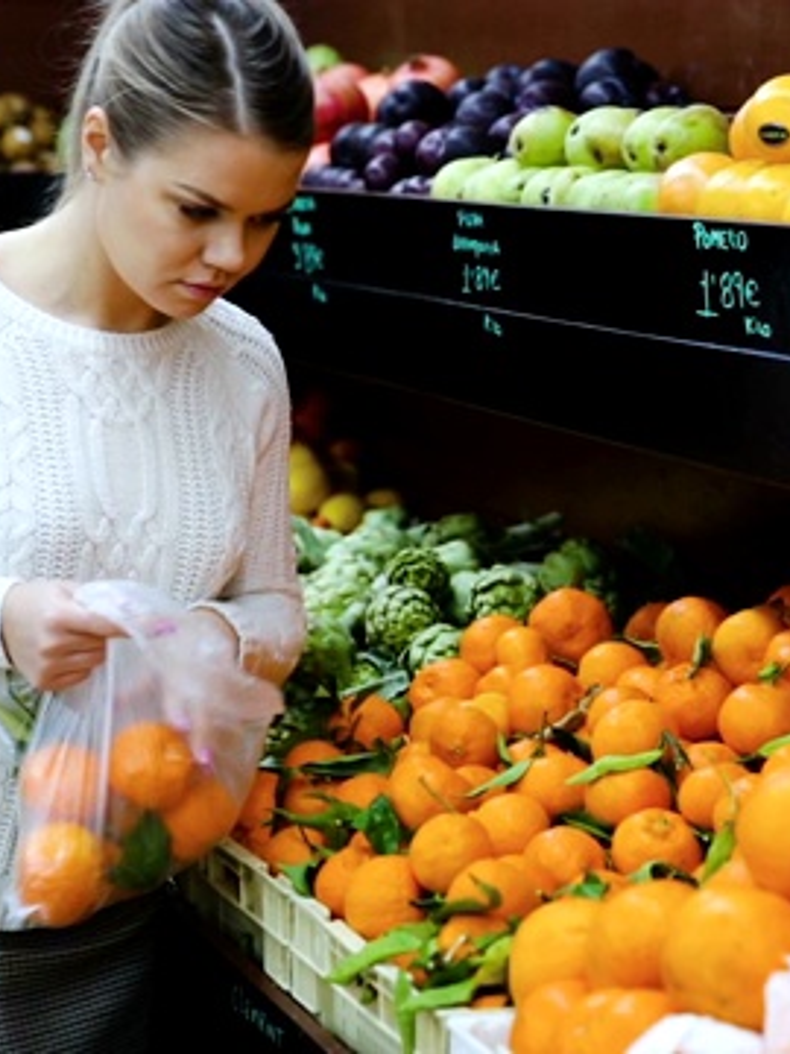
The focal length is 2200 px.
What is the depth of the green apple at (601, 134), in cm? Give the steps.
Opposite edges: (568, 163), (637, 109)
True span ≈ 13.7 cm
Apparent span = √((637 − 568)² + (163 − 109)²) = 88 px
Distance = focal length × true span / apparent span = 2200 × 13.7 / 88 = 342.5 cm
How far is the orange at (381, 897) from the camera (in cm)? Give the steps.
Opposite edges: (377, 855), (377, 938)
True span ≈ 9.6 cm
Apparent span = 938 − 855 = 83 px
Distance = focal length × true span / apparent span = 2200 × 9.6 / 83 = 254.5 cm
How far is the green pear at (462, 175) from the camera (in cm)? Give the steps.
Opposite edges: (428, 195), (496, 160)
True span ≈ 13.0 cm
Apparent span = √((496 − 428)² + (195 − 160)²) = 76 px
Distance = focal length × true span / apparent span = 2200 × 13.0 / 76 = 376.3 cm
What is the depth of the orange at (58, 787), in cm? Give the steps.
Opposite edges: (20, 783), (106, 783)
True span ≈ 9.7 cm
Apparent span = 106 − 20 = 86 px
Distance = focal length × true span / apparent span = 2200 × 9.7 / 86 = 248.1 cm
